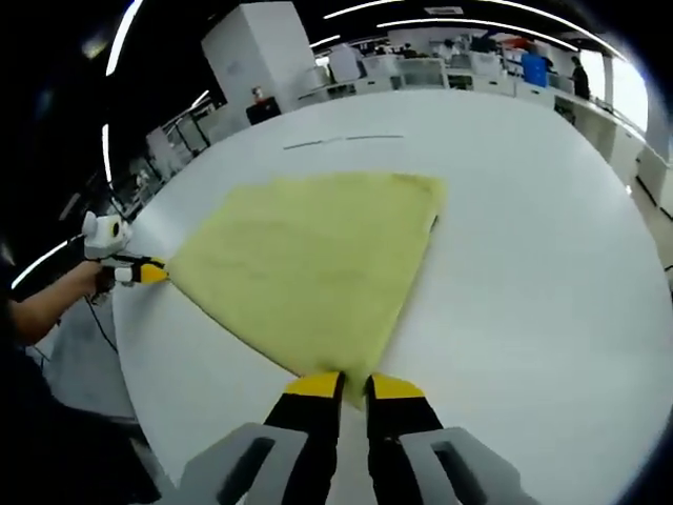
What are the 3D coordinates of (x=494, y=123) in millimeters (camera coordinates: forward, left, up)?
(306, -293, 293)

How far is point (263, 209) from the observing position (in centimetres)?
27.0

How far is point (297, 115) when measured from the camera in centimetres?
77.6

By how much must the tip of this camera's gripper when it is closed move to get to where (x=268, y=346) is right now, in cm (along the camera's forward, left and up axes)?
(2.1, 7.0, -0.1)

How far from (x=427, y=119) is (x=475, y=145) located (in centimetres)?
16.7

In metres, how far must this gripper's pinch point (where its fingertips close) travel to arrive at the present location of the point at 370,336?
0.016

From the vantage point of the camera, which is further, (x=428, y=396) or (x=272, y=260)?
(x=272, y=260)

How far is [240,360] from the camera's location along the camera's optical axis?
14.8cm

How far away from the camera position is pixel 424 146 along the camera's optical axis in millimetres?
280

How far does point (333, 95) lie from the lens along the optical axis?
209.0 cm

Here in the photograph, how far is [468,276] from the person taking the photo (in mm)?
142

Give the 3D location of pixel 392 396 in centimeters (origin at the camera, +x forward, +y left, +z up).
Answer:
(8.4, -1.9, -5.5)

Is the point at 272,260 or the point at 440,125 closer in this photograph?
the point at 272,260

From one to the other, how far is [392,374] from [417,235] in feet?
0.351

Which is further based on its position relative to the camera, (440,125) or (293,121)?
(293,121)

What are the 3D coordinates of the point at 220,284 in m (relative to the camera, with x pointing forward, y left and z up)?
(0.206, 0.134, -0.016)

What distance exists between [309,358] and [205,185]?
0.607 metres

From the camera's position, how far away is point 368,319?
0.136 metres

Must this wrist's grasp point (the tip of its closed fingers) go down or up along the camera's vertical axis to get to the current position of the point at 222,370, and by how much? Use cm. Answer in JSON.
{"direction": "down", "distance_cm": 2.6}

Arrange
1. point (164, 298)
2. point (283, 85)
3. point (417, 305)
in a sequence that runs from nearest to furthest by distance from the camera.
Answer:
point (417, 305), point (164, 298), point (283, 85)

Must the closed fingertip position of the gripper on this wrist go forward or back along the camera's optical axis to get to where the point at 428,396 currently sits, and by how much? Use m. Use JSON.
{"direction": "back", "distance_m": 0.024}

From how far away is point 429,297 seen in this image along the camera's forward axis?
0.465ft

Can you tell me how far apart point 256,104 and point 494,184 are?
272.6cm

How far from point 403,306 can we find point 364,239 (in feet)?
0.225

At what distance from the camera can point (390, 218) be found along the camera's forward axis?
0.628ft

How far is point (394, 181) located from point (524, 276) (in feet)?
0.532

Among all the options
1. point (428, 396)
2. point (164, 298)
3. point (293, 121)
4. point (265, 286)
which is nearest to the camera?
point (428, 396)
